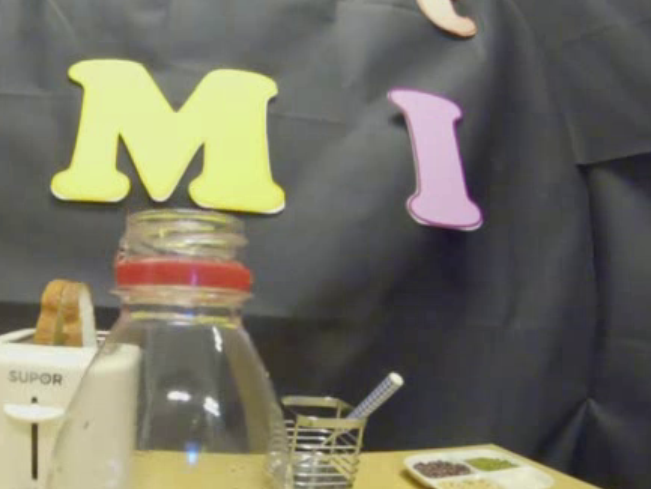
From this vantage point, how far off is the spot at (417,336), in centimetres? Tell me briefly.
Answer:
About 76.9 centimeters.
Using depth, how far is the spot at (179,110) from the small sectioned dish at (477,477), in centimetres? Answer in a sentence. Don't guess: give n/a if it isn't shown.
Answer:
That's roughly 68.1 centimeters.
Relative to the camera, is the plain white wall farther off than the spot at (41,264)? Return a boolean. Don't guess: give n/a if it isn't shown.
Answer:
n/a
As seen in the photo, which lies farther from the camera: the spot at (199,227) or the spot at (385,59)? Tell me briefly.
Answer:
Farther: the spot at (385,59)
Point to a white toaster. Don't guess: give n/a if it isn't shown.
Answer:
(32,423)
